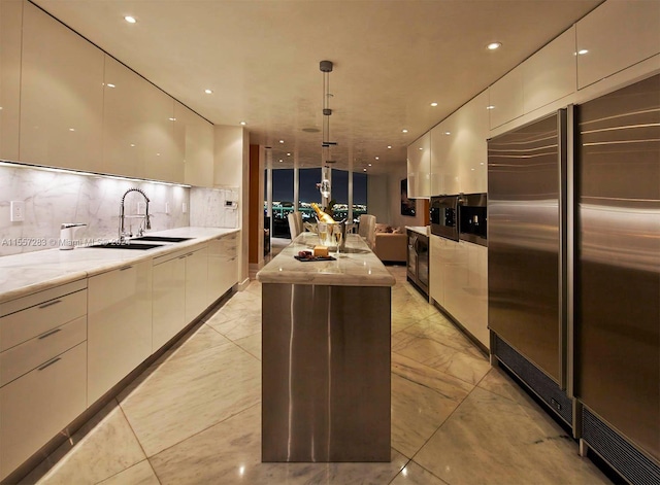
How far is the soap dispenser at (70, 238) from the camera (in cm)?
252.9
